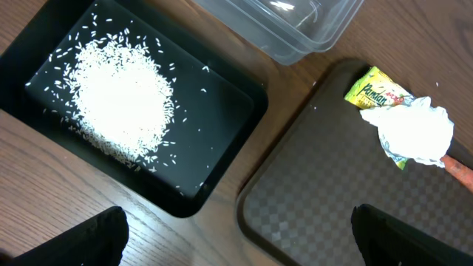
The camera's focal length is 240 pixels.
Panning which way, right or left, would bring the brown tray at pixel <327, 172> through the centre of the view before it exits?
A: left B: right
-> B
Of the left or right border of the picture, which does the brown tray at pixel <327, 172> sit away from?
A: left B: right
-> A
